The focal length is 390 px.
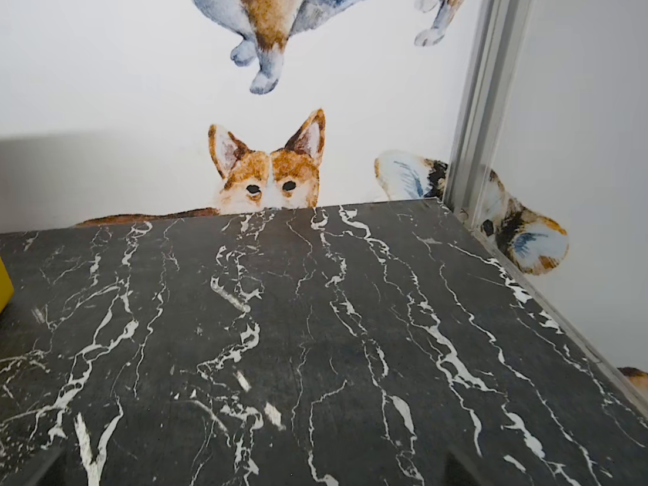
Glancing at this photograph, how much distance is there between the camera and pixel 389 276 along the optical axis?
39.5cm

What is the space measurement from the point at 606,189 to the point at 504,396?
177mm

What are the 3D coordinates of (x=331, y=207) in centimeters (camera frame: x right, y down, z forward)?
(0.4, -4.1, 50.3)

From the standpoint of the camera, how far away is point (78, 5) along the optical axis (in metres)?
0.377

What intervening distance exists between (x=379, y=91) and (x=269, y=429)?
38.5cm

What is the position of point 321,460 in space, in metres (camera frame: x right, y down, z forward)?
(-0.004, 0.124, 0.244)

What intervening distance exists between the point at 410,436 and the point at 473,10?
426 mm

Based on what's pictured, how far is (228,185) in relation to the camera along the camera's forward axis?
1.633 ft

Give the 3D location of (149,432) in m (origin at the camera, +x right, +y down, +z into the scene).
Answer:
(-0.116, 0.118, 0.245)

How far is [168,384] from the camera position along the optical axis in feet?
0.906

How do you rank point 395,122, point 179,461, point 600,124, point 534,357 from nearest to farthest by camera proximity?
point 179,461
point 534,357
point 600,124
point 395,122

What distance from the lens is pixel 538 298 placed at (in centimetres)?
38.5

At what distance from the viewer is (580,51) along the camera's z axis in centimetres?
36.0

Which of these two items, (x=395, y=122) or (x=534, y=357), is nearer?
(x=534, y=357)

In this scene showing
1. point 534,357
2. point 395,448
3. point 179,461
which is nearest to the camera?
point 179,461

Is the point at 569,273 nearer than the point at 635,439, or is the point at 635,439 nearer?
the point at 635,439

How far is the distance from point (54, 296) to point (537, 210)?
0.473 metres

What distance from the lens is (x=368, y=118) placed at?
1.664 ft

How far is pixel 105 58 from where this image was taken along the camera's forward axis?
1.325ft

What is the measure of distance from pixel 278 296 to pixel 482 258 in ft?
0.691

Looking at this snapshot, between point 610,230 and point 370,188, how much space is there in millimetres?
258

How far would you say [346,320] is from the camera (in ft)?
1.125

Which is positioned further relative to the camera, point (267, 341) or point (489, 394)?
point (267, 341)
